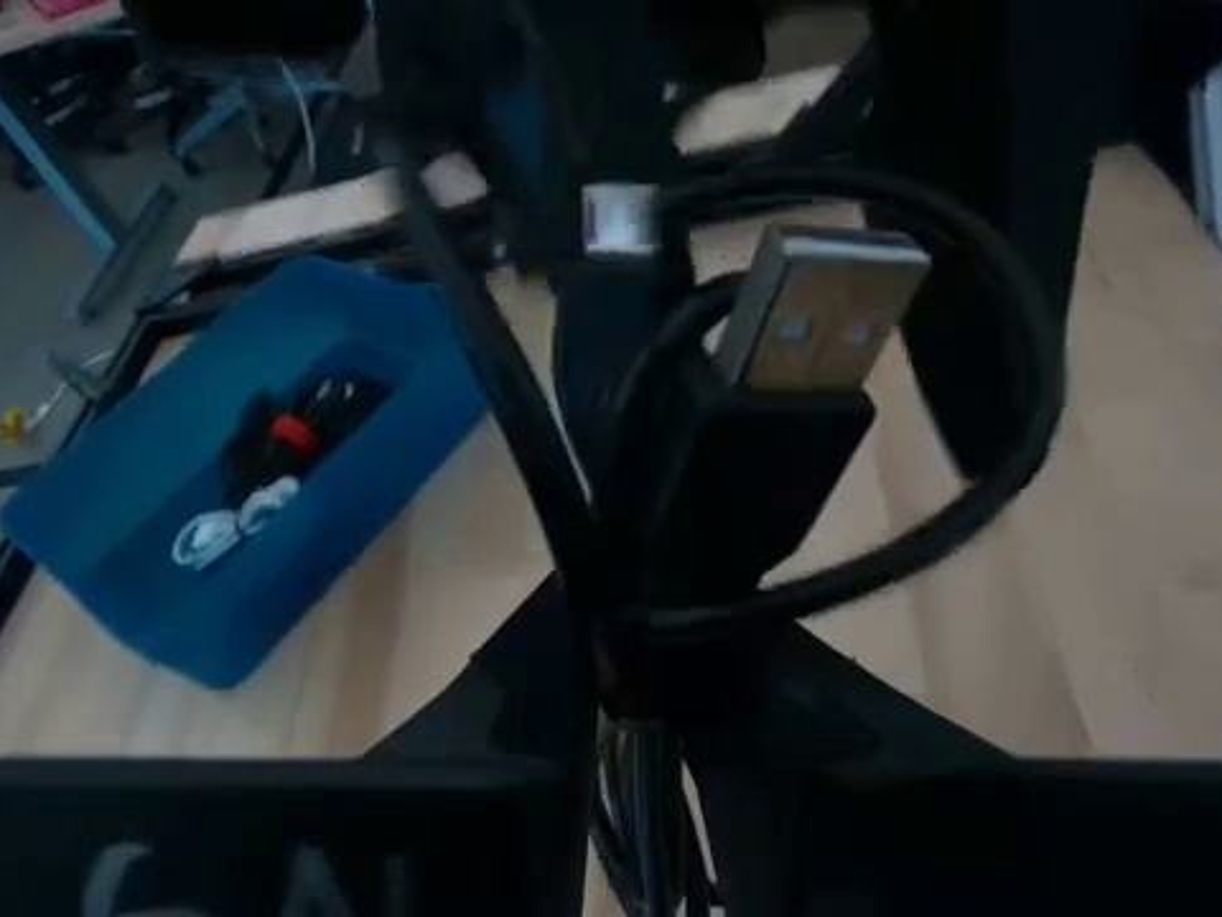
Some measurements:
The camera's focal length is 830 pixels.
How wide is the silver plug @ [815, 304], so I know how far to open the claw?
14 millimeters.
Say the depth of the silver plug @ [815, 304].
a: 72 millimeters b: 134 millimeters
a
